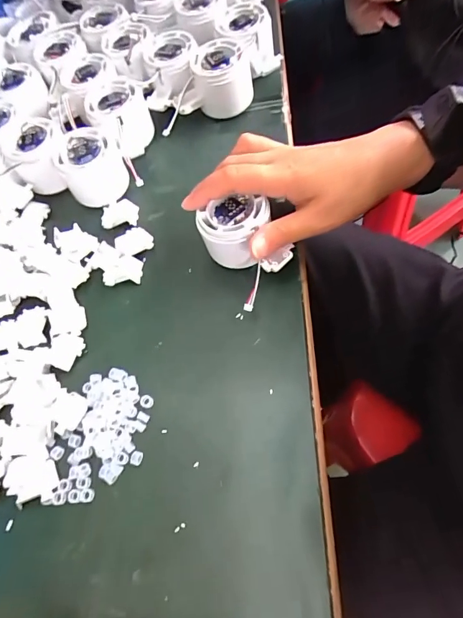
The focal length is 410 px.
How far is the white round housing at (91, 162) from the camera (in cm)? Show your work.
Endpoints: (72, 130), (111, 204)
Physical size ≈ 7.9 cm
Apparent size = √((111 − 72)² + (204 − 130)²) = 84 px
Depth = focal length × physical size / apparent size = 410 × 7.9 / 84 = 38.6 cm
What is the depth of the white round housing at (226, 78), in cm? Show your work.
Endpoints: (222, 38), (222, 119)
Physical size ≈ 8.4 cm
Apparent size = 119 − 38 = 81 px
Depth = focal length × physical size / apparent size = 410 × 8.4 / 81 = 42.5 cm
